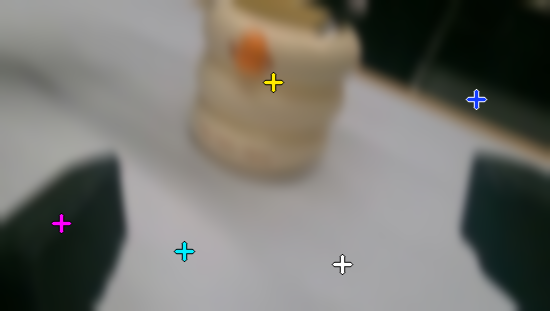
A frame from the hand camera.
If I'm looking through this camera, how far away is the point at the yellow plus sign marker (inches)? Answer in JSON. {"estimate_in": 8.5}
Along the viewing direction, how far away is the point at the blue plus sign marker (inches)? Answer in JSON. {"estimate_in": 65.4}
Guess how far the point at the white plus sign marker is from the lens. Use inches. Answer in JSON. {"estimate_in": 8.5}
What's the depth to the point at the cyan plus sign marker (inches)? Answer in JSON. {"estimate_in": 7.7}
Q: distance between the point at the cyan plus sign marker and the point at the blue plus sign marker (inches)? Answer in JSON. {"estimate_in": 68.6}
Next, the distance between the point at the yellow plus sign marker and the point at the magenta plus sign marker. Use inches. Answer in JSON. {"estimate_in": 6.6}
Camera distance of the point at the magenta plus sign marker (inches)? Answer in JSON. {"estimate_in": 2.5}
